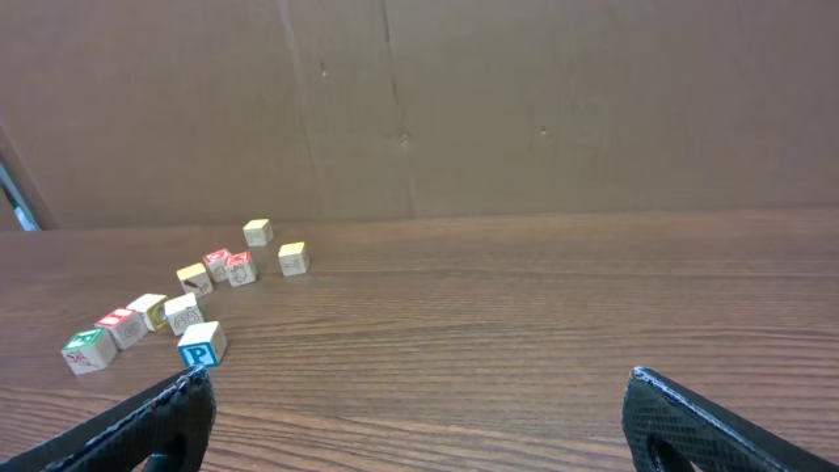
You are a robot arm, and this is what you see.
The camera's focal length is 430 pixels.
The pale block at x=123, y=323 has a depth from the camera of 44 cm.
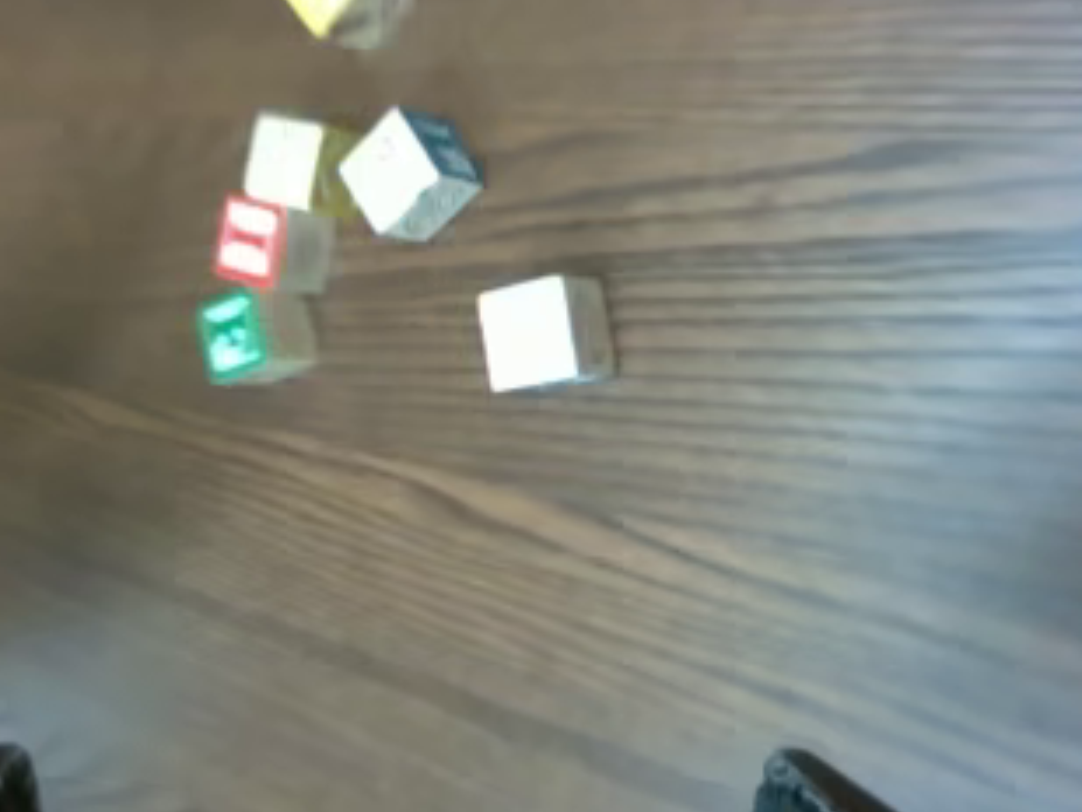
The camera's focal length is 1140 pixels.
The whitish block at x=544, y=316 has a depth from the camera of 34 cm.
